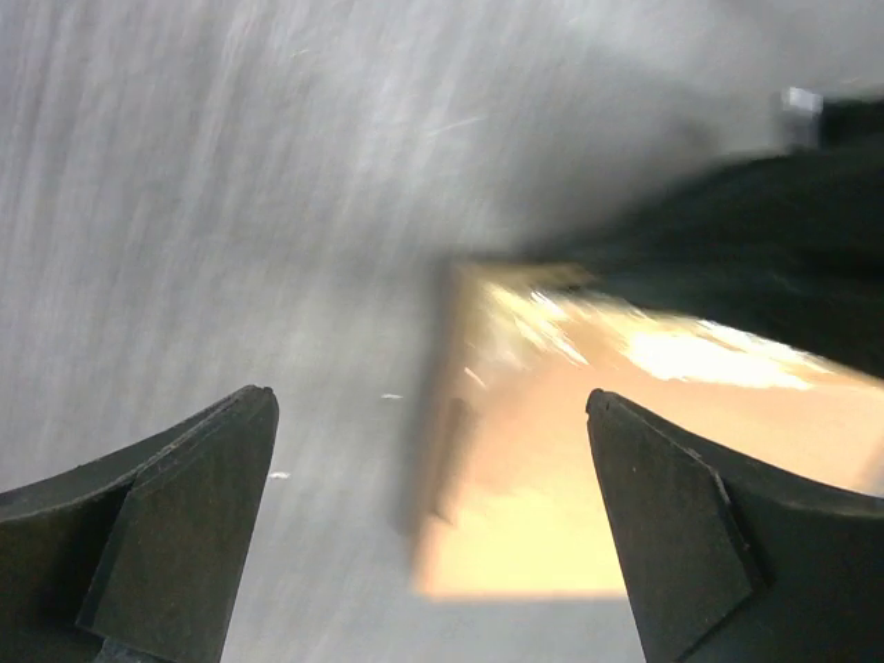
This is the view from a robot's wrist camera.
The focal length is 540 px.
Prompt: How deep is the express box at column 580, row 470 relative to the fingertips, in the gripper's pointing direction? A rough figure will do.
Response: 0.03 meters

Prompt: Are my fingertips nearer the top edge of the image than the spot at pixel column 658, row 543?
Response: Yes

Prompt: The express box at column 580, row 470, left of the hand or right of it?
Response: Right

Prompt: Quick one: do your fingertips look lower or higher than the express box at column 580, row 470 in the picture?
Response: Higher

